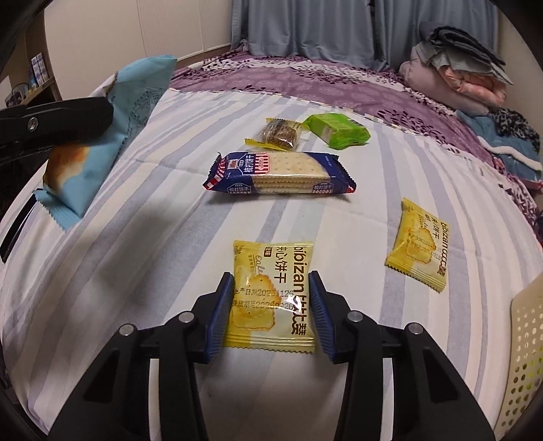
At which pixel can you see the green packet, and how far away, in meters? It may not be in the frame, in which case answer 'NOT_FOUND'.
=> (x=339, y=130), 0.221 m
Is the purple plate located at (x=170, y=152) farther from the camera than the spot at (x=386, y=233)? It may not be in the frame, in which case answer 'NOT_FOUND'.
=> NOT_FOUND
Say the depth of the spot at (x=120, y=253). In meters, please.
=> 0.144 m
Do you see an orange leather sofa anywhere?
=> no
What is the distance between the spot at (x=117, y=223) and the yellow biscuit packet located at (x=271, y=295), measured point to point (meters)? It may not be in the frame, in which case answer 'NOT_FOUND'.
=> 0.164 m
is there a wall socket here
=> no
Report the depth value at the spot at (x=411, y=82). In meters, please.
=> 0.761 m
